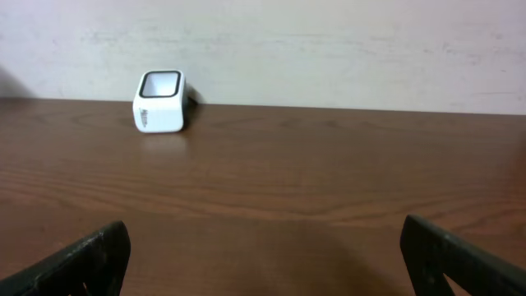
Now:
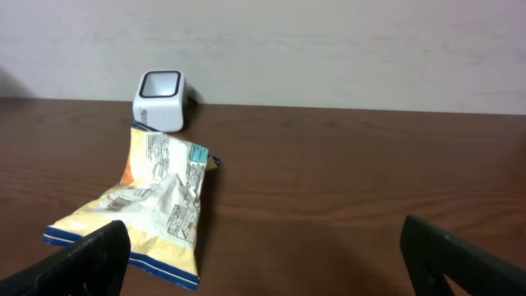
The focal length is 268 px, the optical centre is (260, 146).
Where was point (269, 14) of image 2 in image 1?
[269, 14]
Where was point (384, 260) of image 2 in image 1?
[383, 260]
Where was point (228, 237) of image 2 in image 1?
[227, 237]
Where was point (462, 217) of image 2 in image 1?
[462, 217]
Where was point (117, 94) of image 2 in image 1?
[117, 93]
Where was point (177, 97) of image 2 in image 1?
[178, 97]
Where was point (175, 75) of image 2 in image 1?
[175, 75]
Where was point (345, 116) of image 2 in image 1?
[345, 116]
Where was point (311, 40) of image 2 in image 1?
[311, 40]
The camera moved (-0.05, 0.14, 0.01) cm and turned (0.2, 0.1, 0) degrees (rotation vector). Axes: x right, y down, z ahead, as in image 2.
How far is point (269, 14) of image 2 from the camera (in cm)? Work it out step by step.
In image 1: (269, 14)
Lens distortion: small
Without the rotation = (269, 14) rotated by (-0.2, -0.1, 0) degrees = (269, 15)
Disparity in y = 15 - 14 = 1 px, too small to triangulate
Depth by eye: about 51.3 cm
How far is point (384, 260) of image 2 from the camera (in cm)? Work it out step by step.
In image 1: (383, 260)
Lens distortion: small
Without the rotation = (383, 260) rotated by (-0.2, -0.1, 0) degrees = (383, 261)
Disparity in x = 383 - 384 = -1 px, too small to triangulate
Depth by eye: about 27.2 cm
